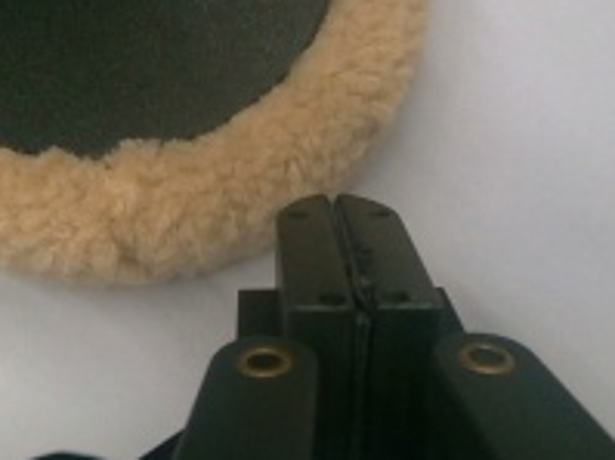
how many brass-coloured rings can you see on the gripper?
there are two brass-coloured rings.
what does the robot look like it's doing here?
it seems to be moving its gripper up to the fluffy edge of a dark item, maybe to grab it.
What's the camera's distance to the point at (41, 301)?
0.137 metres
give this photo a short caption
black gripper beside a fluffy tan trim
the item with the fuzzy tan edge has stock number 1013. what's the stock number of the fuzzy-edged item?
its stock number is 1013.
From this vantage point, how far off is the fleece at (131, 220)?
0.119 metres
